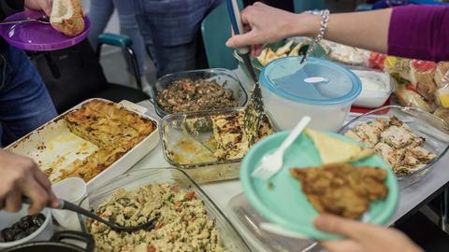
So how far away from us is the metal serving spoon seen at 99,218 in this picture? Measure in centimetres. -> In this image, the depth of the metal serving spoon seen at 99,218 is roughly 96.6 centimetres.
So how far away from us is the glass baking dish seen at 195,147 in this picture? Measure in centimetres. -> In this image, the depth of the glass baking dish seen at 195,147 is roughly 119.5 centimetres.
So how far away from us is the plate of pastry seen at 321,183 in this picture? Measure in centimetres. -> In this image, the depth of the plate of pastry seen at 321,183 is roughly 79.4 centimetres.
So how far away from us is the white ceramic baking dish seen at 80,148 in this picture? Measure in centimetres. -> In this image, the depth of the white ceramic baking dish seen at 80,148 is roughly 123.6 centimetres.
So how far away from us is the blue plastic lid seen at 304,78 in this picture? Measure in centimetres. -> In this image, the depth of the blue plastic lid seen at 304,78 is roughly 113.8 centimetres.
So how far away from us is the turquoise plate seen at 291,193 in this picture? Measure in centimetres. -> In this image, the depth of the turquoise plate seen at 291,193 is roughly 80.1 centimetres.
